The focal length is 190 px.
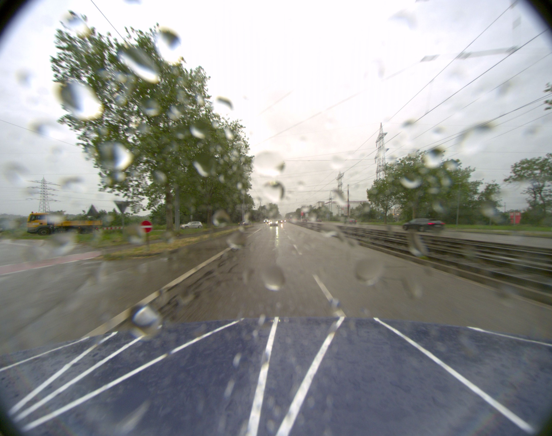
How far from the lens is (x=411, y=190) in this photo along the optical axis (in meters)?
40.4

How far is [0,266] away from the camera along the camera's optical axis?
27.2 feet

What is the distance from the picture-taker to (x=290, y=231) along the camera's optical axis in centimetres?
2385

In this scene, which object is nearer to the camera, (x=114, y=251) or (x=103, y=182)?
(x=114, y=251)

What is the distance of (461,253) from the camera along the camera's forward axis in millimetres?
8626

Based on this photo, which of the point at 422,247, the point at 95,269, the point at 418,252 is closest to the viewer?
the point at 95,269

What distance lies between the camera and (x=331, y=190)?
5130 centimetres

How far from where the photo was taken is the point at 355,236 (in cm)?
1725

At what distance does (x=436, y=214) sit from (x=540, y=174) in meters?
17.6

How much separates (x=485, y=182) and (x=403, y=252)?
184 ft

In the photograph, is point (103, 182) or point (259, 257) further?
point (103, 182)

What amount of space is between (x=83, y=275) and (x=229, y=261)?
460 centimetres

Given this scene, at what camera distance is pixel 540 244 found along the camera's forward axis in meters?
11.5

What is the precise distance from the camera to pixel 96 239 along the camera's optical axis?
16.7 meters

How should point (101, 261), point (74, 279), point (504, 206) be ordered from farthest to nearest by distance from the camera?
point (504, 206)
point (101, 261)
point (74, 279)

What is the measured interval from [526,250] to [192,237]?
67.6 feet

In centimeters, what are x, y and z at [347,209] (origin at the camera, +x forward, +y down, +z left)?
(6929, -386, -2511)

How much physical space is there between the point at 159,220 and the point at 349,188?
2211 inches

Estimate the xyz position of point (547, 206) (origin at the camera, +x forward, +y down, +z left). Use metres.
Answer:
(38.58, -2.77, -53.85)

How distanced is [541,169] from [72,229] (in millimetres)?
75146

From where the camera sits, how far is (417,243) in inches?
469

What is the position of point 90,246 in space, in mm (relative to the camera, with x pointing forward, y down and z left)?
(13143, 1801, 12628)

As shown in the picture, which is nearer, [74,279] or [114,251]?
[74,279]
